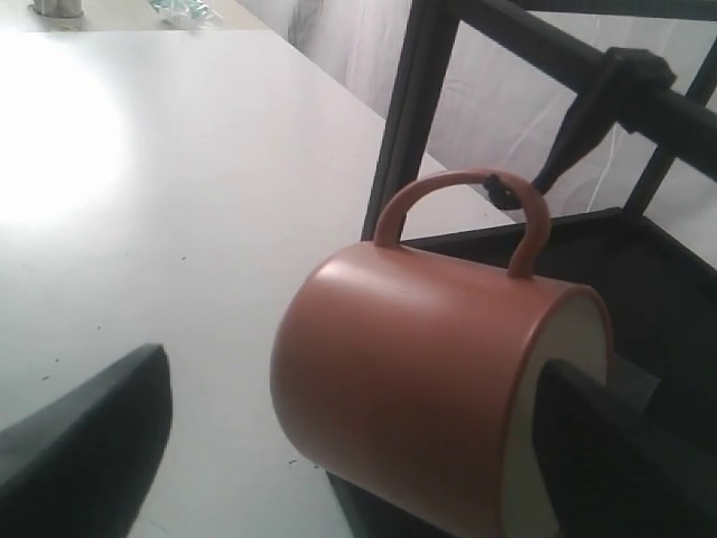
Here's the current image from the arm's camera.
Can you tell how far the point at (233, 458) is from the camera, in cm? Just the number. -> 37.7
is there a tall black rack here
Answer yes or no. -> Yes.
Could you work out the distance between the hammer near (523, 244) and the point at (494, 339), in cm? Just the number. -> Hammer not visible.
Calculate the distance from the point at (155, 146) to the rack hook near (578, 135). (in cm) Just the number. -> 63.4
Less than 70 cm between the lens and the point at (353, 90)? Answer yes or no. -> No.
